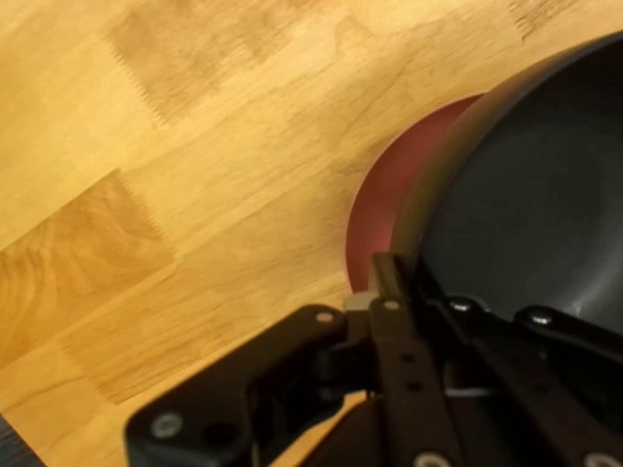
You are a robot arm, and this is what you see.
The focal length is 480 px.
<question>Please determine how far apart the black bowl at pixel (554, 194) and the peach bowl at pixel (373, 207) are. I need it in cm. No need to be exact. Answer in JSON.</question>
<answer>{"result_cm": 12}</answer>
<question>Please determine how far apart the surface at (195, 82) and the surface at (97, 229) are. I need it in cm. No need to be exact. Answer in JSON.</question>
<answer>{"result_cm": 13}</answer>
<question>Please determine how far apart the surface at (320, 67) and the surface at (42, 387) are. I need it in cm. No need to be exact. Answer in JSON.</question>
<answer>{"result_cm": 34}</answer>
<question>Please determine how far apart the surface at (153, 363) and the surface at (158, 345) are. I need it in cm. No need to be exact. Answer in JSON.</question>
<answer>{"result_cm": 2}</answer>
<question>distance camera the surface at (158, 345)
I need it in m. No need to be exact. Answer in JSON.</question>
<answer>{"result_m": 0.37}</answer>
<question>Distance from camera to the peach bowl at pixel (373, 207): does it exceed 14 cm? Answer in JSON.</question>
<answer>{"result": true}</answer>
